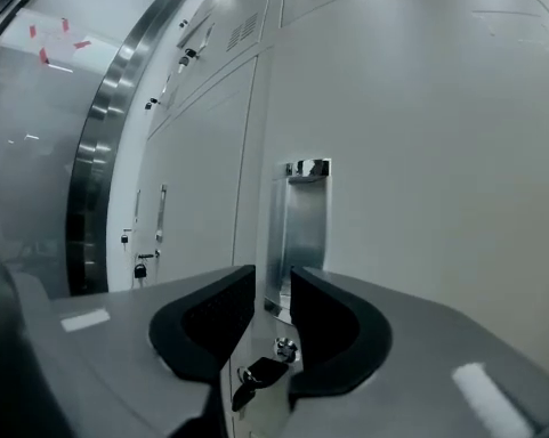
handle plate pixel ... (307, 215)
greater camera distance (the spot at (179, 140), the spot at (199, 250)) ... The spot at (179, 140).
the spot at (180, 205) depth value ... 23 centimetres.
